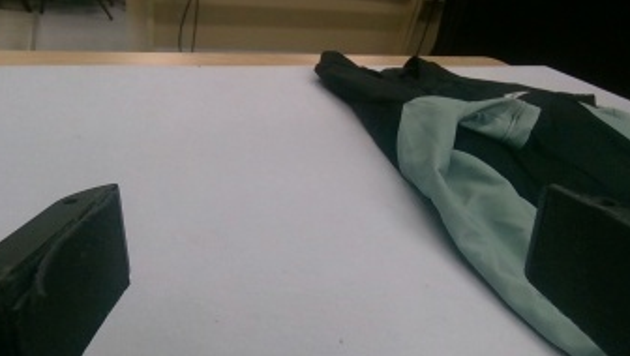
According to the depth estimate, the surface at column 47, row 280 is 0.06 meters from the camera.
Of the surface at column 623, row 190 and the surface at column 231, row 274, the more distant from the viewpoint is the surface at column 623, row 190.
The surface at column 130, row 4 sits 1.64 meters from the camera.
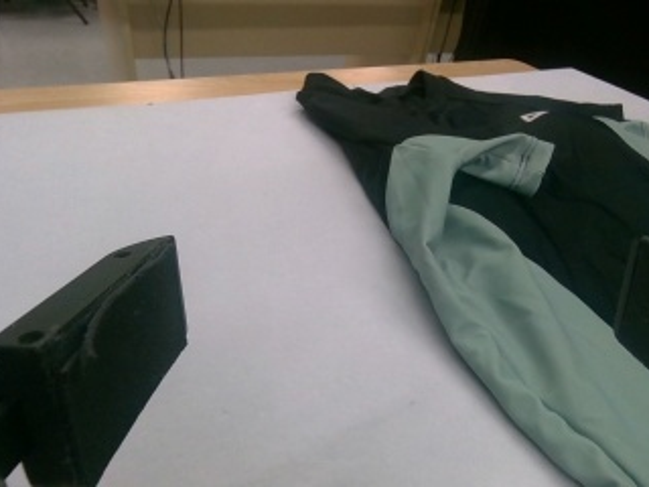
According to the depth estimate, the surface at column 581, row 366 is 0.19 meters from the camera.
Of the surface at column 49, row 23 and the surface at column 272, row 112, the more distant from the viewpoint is the surface at column 49, row 23.
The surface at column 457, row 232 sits 0.24 meters from the camera.
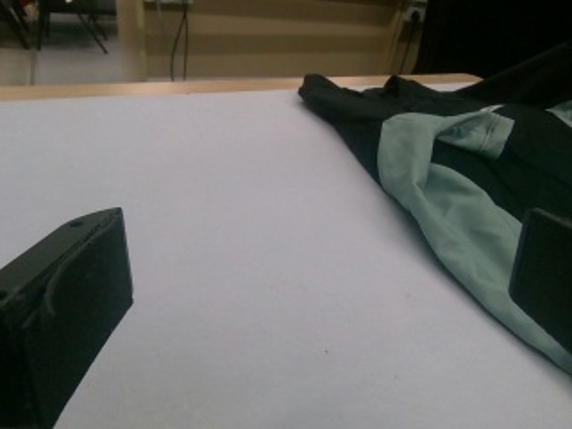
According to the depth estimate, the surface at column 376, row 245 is 0.24 meters from the camera.
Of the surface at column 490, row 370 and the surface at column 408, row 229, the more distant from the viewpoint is the surface at column 408, row 229.
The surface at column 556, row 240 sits 0.09 meters from the camera.
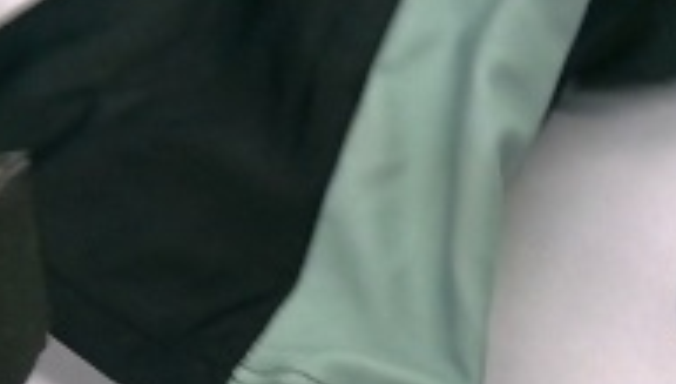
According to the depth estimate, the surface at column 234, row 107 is 0.19 meters from the camera.
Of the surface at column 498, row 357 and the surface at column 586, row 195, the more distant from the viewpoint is the surface at column 586, row 195.
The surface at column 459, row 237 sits 0.14 meters from the camera.
